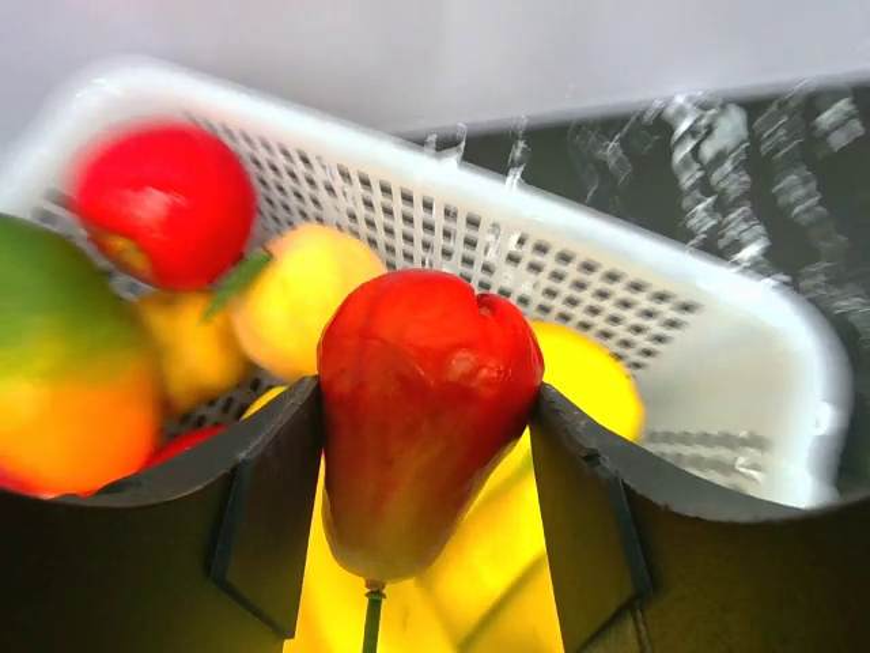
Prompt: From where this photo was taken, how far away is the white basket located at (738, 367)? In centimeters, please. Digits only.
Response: 20

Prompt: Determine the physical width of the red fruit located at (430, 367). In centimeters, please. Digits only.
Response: 5

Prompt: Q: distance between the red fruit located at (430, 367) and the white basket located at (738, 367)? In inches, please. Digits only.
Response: 6

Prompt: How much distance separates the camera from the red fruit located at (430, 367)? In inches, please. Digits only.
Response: 4

